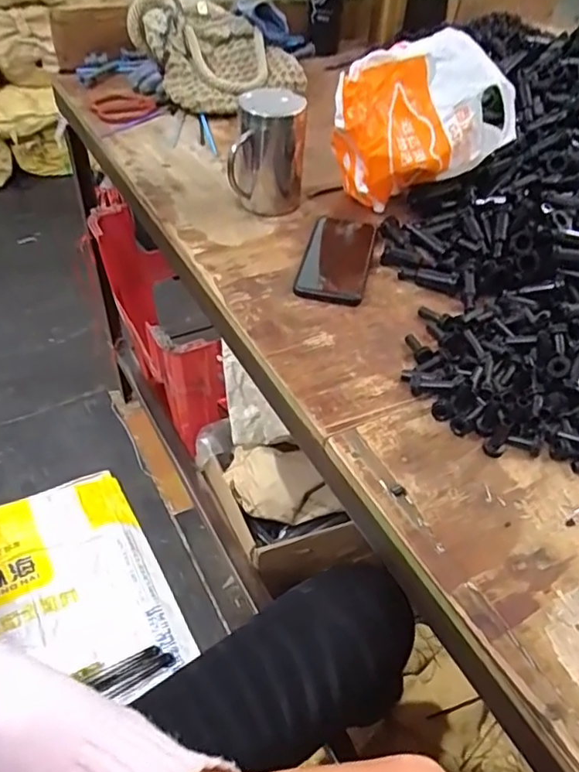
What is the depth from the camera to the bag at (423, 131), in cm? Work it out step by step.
Opposite edges: (337, 166), (512, 84)
True span parallel to the image plane ≈ 23.1 cm
Span in pixels = √((512 − 337)² + (166 − 84)²) = 193 px
Focal length ≈ 590 px
Distance = focal length × true span ÷ span in pixels = 590 × 23.1 ÷ 193 = 70.6 cm
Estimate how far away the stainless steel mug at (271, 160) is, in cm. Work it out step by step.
Opposite edges: (272, 87), (262, 217)
True span parallel to the image plane ≈ 15.6 cm
Span in pixels = √((272 − 262)² + (217 − 87)²) = 130 px
Distance = focal length × true span ÷ span in pixels = 590 × 15.6 ÷ 130 = 70.8 cm
